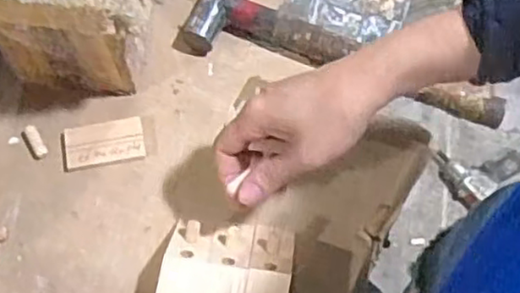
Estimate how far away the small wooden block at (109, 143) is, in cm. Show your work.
Edges: (63, 150), (144, 137)
Actual span ≈ 6.9 cm
Apparent span = √((144 - 63)² + (150 - 137)²) = 82 px
Focal length ≈ 660 px
Distance = focal length · actual span / apparent span = 660 · 6.9 / 82 = 55.5 cm
